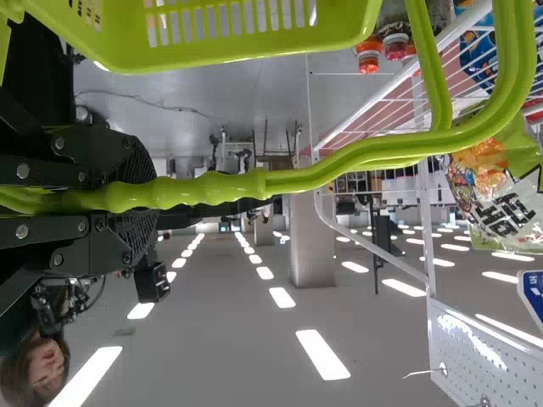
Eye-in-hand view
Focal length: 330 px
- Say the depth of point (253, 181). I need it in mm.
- approx. 148 millimeters
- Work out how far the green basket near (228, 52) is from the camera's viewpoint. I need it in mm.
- approx. 302 millimeters
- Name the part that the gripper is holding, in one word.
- Handle
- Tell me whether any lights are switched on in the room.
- Yes, there are lights switched on in the room.
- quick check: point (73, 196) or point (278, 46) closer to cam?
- point (73, 196)
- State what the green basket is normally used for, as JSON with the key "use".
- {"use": "carrying shopping items"}
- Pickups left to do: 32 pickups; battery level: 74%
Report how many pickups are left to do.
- There are 32 pickups left to do.
